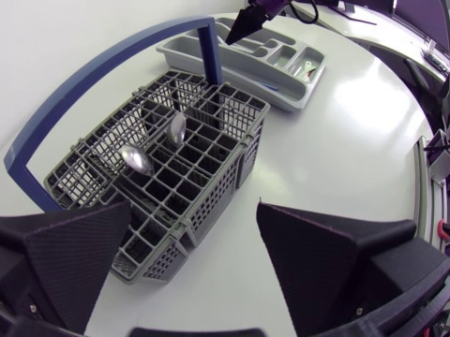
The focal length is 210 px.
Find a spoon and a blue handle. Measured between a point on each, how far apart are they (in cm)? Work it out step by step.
Spoon: pixel (135, 157), depth ≈ 16.0 cm
Blue handle: pixel (108, 60), depth ≈ 11.3 cm
Offset across the image ≈ 6.0 cm
Depth offset = 16.0 − 11.3 = 4.7 cm
Distance = √(offset across the image² + depth offset²) = √(6.0² + 4.7²) = 7.6 cm
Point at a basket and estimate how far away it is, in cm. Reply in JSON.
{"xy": [179, 197], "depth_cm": 16.3}
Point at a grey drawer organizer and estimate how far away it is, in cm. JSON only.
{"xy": [268, 61], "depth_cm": 42.5}
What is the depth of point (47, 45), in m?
0.417
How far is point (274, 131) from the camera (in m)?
0.347
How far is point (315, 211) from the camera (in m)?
0.257
